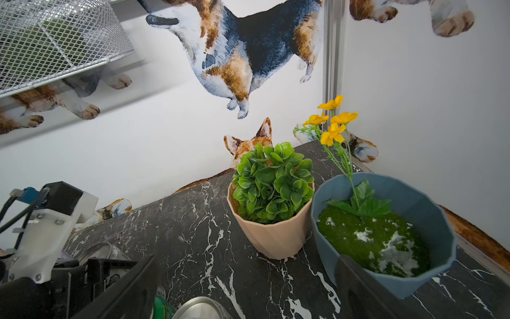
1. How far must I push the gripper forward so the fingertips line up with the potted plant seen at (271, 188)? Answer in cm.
14.2 centimetres
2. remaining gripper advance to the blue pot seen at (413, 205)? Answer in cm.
11.8 centimetres
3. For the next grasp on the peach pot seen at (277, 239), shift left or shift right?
right
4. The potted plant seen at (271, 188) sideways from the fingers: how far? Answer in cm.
3.2 centimetres right
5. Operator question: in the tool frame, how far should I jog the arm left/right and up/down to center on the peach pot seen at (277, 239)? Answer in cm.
4.1 centimetres right, 11.9 centimetres down
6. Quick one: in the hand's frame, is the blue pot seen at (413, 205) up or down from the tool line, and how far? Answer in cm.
5.9 centimetres down
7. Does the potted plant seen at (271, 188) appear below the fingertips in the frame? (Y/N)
N
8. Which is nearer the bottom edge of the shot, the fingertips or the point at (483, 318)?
the point at (483, 318)
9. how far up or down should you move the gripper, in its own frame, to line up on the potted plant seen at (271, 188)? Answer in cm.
5.3 centimetres down
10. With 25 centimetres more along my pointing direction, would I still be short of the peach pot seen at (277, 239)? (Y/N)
N
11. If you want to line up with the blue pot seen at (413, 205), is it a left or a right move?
right
